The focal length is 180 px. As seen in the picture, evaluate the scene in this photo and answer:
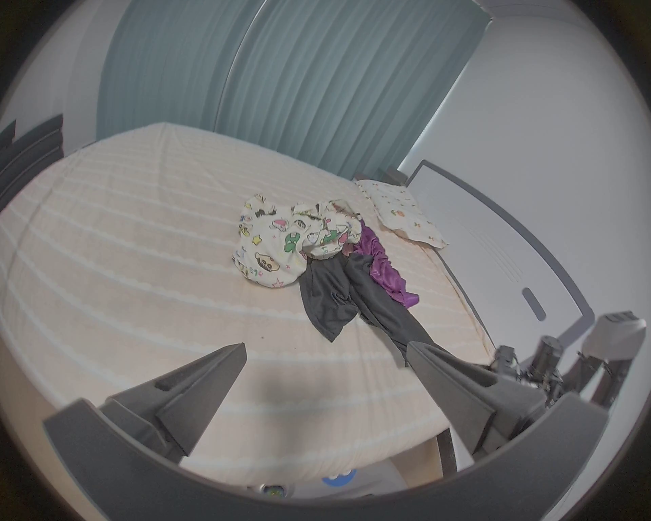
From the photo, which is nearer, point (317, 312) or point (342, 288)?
point (317, 312)

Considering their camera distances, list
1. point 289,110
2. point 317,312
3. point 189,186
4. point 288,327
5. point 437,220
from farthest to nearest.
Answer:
point 289,110, point 437,220, point 189,186, point 317,312, point 288,327

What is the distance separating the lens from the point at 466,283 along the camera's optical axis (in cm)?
73.4

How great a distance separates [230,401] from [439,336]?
55.4 cm

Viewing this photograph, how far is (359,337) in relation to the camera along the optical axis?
345 mm

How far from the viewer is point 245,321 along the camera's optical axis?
0.27 meters

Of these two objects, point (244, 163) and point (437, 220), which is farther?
point (437, 220)

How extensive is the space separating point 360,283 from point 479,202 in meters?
0.92

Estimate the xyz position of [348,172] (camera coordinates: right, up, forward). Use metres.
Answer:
(0.235, 0.864, 1.613)

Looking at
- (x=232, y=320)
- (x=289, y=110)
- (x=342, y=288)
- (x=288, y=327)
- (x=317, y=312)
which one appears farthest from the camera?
(x=289, y=110)

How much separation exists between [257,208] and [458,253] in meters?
0.98

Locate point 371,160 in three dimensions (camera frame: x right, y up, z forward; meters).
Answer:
(0.454, 0.971, 1.545)

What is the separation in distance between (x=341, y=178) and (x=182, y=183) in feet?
3.52

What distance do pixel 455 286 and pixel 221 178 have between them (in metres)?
1.13

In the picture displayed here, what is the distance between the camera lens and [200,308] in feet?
0.80

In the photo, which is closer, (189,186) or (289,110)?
(189,186)

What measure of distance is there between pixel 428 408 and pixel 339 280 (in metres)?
0.35

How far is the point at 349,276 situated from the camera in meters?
0.39

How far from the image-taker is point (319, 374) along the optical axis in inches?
10.20

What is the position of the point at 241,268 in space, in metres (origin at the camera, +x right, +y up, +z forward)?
(-0.154, -0.015, 0.308)

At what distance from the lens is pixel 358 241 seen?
0.49m

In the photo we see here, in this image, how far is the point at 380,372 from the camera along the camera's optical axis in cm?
30.3

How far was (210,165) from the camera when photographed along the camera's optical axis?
57.4 cm
